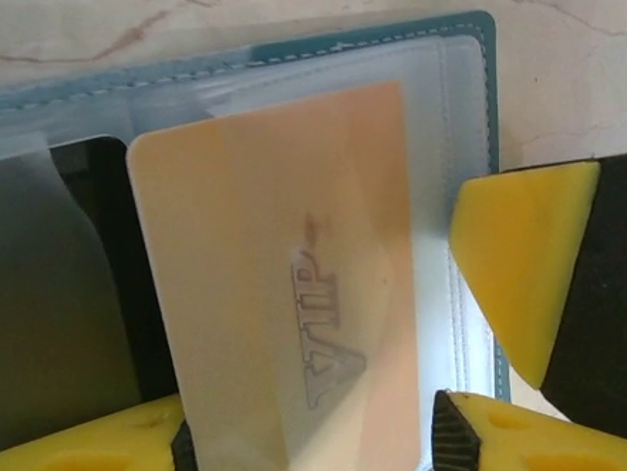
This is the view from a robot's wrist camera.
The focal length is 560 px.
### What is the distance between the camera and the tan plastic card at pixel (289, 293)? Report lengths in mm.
It's 89 millimetres away.

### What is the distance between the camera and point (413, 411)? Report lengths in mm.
It's 120 millimetres away.

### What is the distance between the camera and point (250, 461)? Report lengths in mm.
It's 90 millimetres away.

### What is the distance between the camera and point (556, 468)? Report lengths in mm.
It's 70 millimetres away.

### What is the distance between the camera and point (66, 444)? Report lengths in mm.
It's 72 millimetres away.

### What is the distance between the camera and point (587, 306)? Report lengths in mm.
It's 78 millimetres away.

